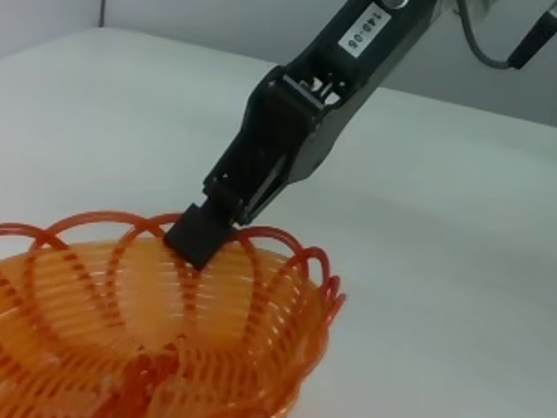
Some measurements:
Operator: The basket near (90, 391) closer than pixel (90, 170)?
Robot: yes
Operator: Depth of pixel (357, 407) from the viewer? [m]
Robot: around 0.399m
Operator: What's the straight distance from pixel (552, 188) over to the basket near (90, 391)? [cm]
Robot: around 36.9cm
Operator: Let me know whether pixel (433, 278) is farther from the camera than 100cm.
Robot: no
